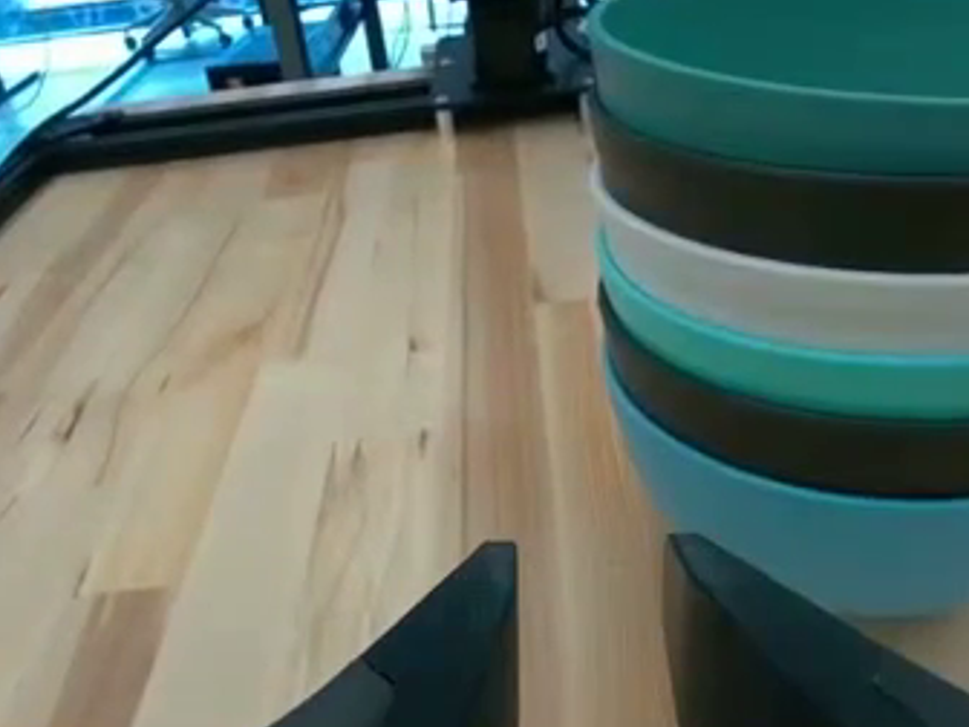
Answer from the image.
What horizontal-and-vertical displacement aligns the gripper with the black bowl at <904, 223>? The move is 6.6 centimeters to the right and 3.0 centimeters up.
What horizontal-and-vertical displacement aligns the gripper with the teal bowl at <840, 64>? The move is 9.2 centimeters to the right and 5.9 centimeters up.
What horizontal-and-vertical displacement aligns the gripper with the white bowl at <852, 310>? The move is 6.0 centimeters to the right and 1.2 centimeters up.
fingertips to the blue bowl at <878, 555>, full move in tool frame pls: The TCP reaches the blue bowl at <878, 555> after a tool-frame translation of 7.8 centimeters to the right, 4.9 centimeters down and 9.7 centimeters forward.
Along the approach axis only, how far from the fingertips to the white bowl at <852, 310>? The white bowl at <852, 310> is 8.7 centimeters ahead.
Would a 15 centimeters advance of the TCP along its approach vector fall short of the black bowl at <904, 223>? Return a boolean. false
